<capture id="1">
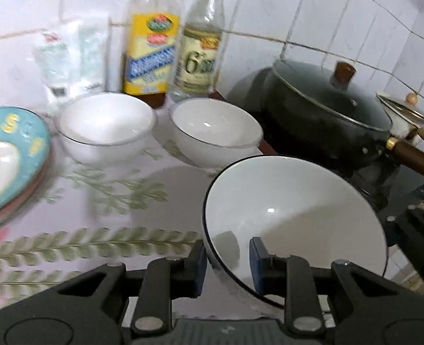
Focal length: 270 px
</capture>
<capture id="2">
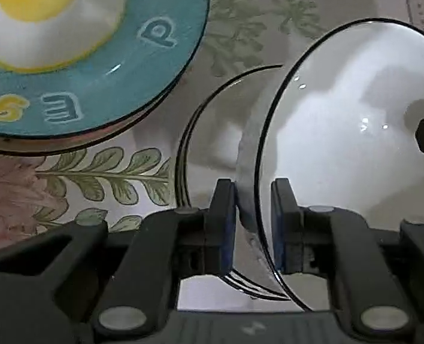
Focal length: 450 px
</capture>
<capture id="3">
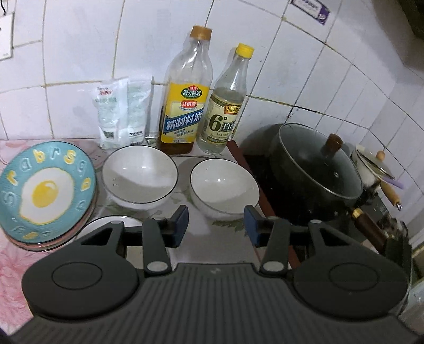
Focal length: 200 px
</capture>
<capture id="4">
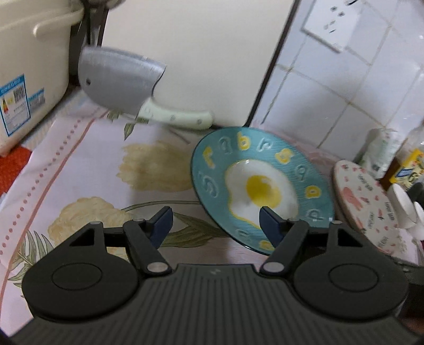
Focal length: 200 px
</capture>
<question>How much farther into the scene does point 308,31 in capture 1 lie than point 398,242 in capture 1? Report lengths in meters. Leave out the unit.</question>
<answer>0.377</answer>
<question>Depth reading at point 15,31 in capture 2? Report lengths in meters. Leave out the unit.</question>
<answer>0.218</answer>
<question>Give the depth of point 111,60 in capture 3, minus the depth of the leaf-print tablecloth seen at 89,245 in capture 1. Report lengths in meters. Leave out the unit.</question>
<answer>0.055</answer>
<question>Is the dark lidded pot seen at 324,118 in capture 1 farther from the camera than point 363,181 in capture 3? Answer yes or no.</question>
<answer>no</answer>
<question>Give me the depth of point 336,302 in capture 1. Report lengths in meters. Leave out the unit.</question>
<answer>0.077</answer>
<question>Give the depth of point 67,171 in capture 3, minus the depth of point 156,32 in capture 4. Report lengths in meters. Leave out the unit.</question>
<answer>0.042</answer>
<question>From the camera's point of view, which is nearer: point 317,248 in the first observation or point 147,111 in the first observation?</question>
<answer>point 317,248 in the first observation</answer>
